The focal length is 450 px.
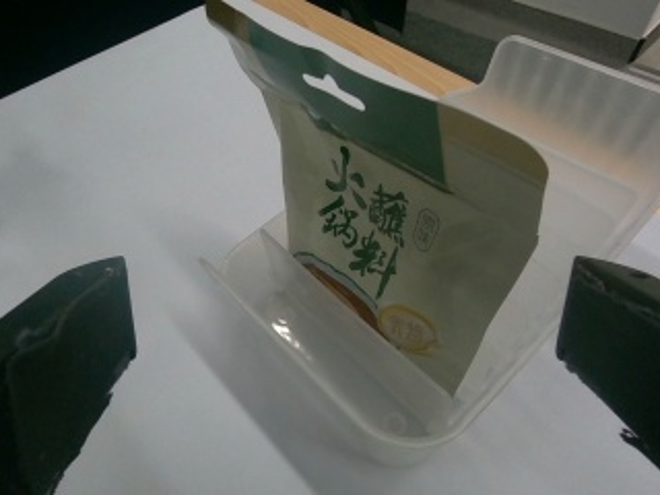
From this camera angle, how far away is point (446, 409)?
7.44 inches

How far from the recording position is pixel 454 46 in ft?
4.915

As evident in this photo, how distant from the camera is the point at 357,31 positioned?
1.626 feet

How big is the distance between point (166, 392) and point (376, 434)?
15.4 centimetres

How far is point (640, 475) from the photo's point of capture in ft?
0.714

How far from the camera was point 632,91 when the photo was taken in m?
0.246

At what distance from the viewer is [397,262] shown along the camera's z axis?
0.585 feet

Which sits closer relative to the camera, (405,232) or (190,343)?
(405,232)

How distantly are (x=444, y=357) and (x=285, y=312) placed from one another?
116mm

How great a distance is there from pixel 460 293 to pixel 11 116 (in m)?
0.461

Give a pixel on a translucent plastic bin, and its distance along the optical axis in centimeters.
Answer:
[592,133], 27.0 centimeters

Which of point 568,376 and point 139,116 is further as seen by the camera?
point 139,116

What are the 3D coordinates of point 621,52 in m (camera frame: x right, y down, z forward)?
(0.875, -0.586, 1.384)

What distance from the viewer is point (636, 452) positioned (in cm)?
22.3

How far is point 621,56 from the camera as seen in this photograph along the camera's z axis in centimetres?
138.5

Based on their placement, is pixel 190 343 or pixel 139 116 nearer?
pixel 190 343

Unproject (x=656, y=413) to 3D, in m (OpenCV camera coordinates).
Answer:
(0.051, 0.026, 0.073)

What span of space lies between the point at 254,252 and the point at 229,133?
0.172m
